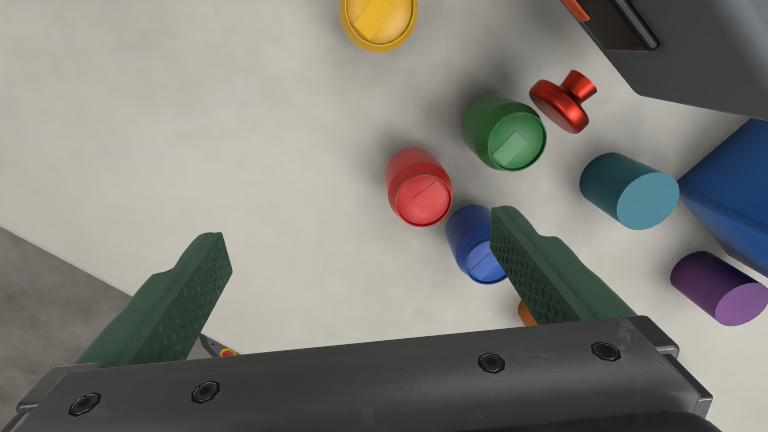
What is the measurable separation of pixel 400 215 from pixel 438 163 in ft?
0.179

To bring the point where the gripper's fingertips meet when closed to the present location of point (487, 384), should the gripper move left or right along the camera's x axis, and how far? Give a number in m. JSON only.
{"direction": "right", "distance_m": 0.027}

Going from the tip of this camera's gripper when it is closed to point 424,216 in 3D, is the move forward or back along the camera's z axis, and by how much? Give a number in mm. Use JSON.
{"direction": "forward", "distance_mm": 136}

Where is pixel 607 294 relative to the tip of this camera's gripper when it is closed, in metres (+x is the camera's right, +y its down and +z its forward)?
(0.070, 0.011, -0.061)

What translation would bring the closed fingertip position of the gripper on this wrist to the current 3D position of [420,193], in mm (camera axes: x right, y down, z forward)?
(38, -27, 126)

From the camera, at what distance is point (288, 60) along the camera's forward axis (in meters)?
0.313

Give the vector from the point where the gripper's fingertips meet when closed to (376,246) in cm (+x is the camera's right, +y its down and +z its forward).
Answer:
(0.3, 2.1, 22.6)

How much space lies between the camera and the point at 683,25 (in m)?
0.177

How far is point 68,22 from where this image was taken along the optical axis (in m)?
0.292

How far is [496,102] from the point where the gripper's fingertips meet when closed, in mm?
186

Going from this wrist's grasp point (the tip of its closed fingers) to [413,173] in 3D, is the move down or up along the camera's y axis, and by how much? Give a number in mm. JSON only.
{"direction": "up", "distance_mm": 42}

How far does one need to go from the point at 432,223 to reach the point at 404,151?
0.071m

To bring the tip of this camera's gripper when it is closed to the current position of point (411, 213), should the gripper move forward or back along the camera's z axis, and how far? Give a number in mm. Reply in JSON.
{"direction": "forward", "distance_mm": 134}

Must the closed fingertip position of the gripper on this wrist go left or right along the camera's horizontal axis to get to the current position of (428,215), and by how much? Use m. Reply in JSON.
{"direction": "right", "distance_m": 0.045}

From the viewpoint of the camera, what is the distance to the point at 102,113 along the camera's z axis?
321 millimetres

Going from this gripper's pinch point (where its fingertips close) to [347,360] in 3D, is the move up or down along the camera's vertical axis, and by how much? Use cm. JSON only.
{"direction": "down", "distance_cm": 1.7}

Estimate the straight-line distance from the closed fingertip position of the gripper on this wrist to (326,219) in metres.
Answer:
0.215

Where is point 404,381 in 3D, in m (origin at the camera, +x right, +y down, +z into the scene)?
(0.004, 0.028, 0.066)

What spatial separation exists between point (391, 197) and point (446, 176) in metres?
0.045

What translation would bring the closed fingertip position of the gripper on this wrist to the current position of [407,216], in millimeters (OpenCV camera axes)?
(28, -10, 135)
